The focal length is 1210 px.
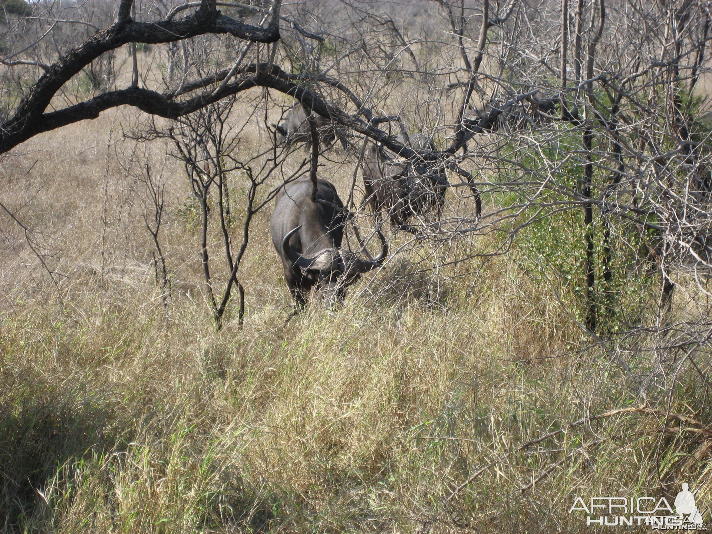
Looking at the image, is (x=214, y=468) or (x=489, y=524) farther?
(x=214, y=468)

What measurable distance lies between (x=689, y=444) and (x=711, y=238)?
1.22 metres

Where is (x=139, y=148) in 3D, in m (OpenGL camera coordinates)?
(-4.68, 2.57, -26.23)

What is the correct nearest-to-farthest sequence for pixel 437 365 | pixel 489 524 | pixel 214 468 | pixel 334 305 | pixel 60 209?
pixel 489 524 < pixel 214 468 < pixel 437 365 < pixel 334 305 < pixel 60 209

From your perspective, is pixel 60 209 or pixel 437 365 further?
pixel 60 209

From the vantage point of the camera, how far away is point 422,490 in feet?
21.2

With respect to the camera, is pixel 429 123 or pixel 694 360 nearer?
pixel 694 360

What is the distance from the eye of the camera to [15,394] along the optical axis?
7980mm

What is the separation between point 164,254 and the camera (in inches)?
643

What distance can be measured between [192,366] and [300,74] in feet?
8.19

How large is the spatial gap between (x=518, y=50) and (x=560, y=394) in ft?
7.45

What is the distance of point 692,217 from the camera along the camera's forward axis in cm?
614

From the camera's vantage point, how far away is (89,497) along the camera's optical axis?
6.35 m

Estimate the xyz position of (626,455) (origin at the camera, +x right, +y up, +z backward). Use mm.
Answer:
(1482, -1034, -6629)

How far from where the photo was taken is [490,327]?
35.1 feet

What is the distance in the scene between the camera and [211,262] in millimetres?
16156

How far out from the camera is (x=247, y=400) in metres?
8.77

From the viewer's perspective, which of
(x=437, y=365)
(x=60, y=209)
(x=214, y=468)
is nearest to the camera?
(x=214, y=468)

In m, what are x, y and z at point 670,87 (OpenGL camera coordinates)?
(2.09, 1.19, -8.05)

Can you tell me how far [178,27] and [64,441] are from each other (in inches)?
105

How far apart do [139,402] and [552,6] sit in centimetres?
1443

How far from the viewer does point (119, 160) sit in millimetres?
23297

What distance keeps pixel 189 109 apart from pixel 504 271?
190 inches
